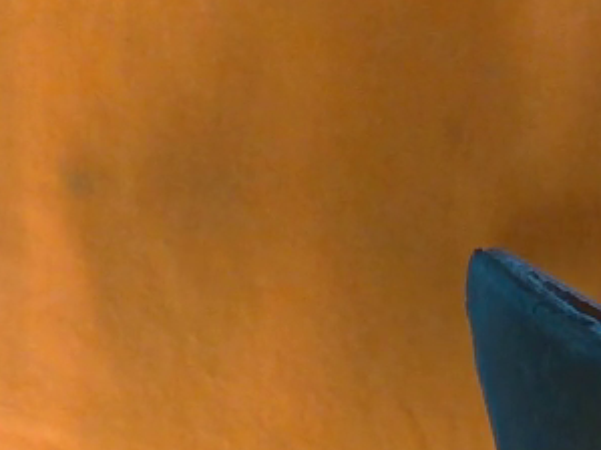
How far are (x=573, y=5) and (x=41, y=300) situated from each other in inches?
4.87

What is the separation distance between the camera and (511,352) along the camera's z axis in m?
0.132

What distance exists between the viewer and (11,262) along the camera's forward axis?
7.44 inches

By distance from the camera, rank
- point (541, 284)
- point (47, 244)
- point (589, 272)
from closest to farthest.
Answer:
point (541, 284)
point (589, 272)
point (47, 244)

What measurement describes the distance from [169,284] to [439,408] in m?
0.058

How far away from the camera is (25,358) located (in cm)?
19.6

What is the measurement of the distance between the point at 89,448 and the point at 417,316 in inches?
3.27

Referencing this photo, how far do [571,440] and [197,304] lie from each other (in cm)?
8.6

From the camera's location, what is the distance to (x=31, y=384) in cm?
19.7

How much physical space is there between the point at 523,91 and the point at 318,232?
45 mm

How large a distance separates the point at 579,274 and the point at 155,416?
9.2 centimetres

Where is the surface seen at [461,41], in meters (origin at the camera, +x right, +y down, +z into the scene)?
(0.027, -0.032, 0.149)

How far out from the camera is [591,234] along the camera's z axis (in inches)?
6.01

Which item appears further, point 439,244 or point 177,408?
point 177,408

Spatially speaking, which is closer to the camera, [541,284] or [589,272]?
[541,284]

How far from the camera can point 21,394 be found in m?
0.199

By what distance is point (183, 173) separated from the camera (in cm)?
17.1

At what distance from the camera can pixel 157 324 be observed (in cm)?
18.3

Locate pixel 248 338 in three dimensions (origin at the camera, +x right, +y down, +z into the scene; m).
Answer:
(-0.011, 0.023, 0.177)

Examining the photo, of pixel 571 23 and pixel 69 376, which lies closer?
pixel 571 23

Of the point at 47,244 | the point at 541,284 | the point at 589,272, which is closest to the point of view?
the point at 541,284

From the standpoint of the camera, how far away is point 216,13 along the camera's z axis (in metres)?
0.160

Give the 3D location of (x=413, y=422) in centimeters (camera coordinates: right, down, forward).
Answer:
(2.1, 3.7, 17.2)
